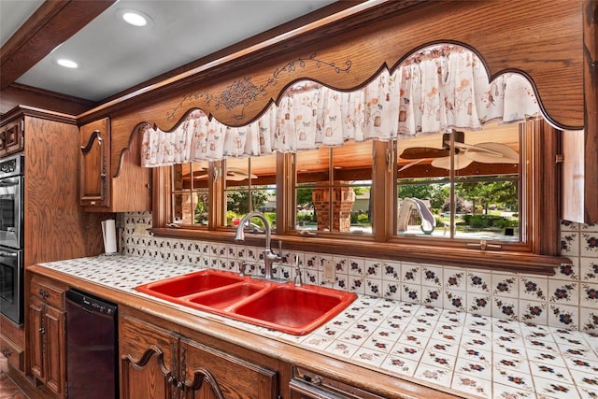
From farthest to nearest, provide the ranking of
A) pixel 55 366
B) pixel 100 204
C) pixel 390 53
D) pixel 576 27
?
1. pixel 100 204
2. pixel 55 366
3. pixel 390 53
4. pixel 576 27

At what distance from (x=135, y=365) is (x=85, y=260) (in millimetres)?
1490

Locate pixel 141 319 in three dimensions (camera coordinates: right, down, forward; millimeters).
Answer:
(-777, 590, 1486)

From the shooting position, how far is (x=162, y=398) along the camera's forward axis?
1.38 m

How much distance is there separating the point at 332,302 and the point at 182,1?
1751 millimetres

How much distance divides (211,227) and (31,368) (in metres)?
1.74

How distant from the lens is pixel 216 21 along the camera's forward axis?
1760 mm

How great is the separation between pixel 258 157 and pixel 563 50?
1.68 meters

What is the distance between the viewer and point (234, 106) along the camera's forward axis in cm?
145

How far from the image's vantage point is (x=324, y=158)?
1867 mm

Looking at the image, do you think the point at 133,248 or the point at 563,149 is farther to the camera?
the point at 133,248

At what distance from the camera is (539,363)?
0.92 metres

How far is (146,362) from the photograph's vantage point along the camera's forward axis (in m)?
1.45

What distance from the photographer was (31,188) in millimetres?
2320

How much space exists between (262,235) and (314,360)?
115 cm

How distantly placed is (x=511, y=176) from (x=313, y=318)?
1.17m

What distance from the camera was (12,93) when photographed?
262 cm

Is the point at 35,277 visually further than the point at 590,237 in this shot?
Yes

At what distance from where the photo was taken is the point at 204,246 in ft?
7.45

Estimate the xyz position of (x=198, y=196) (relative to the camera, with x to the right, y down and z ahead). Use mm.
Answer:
(-841, -23, 2523)

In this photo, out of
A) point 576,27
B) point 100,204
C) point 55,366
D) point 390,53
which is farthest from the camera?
point 100,204

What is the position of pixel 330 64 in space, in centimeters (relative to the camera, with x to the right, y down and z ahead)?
(12, -53, 120)

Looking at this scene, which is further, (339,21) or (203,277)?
(203,277)
